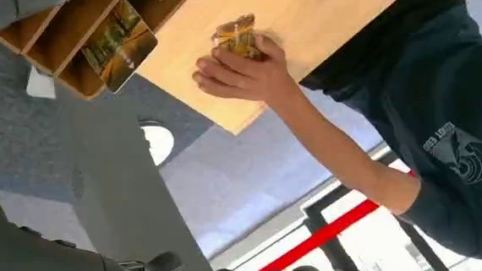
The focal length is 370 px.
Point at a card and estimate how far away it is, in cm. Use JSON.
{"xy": [122, 42], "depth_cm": 27.4}
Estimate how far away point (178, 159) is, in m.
1.978
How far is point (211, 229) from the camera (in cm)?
299.5
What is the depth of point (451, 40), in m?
0.747
